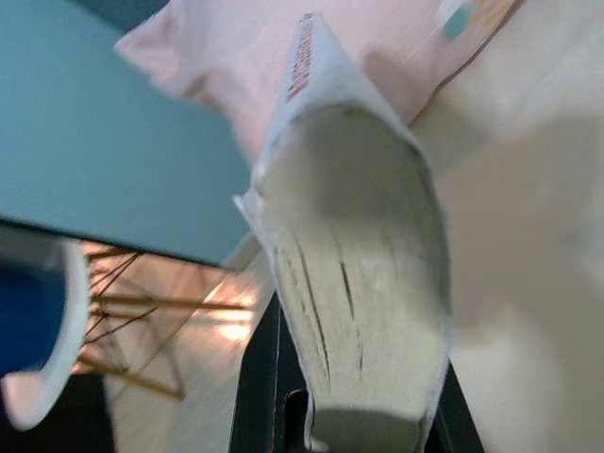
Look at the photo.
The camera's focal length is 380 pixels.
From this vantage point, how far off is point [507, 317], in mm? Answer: 205 millimeters.
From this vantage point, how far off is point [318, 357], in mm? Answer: 61 millimeters.
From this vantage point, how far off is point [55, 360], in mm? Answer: 845 millimeters.
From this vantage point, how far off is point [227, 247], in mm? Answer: 1004 millimeters.
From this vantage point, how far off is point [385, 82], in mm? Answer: 283 millimeters.
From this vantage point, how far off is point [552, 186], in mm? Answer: 209 millimeters.
